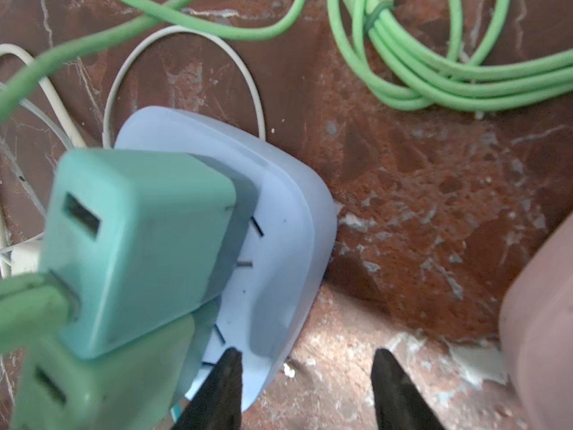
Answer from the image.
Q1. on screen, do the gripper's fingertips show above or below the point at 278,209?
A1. below

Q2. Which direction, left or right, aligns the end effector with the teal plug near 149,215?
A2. left

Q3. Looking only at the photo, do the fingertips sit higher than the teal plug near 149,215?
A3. no

